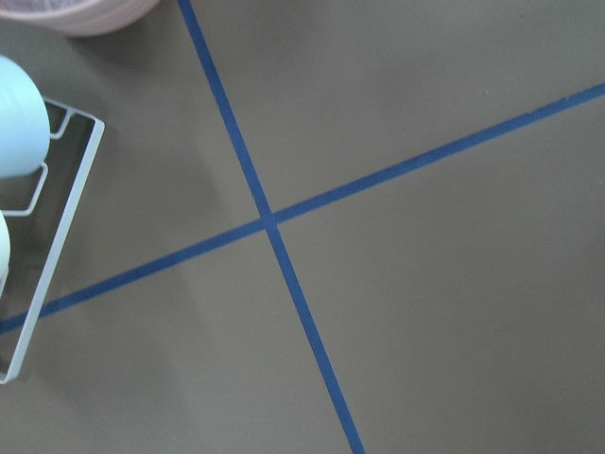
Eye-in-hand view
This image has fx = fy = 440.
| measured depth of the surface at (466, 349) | 0.364 metres. |
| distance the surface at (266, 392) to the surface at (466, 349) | 0.170 metres. |
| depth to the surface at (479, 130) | 0.366 metres. |
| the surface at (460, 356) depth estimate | 0.364 metres. |
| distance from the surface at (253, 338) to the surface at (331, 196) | 0.135 metres. |
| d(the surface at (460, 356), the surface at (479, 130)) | 0.188 metres. |
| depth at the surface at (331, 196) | 0.367 metres. |
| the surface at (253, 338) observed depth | 0.366 metres. |
